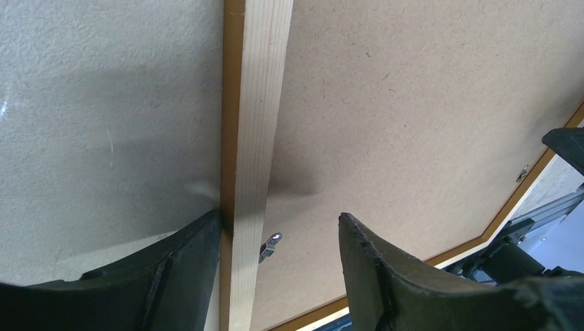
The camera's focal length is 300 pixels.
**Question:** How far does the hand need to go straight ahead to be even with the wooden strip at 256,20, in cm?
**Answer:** 1.2 centimetres more.

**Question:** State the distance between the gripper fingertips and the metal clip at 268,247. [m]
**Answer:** The metal clip at 268,247 is 0.036 metres away.

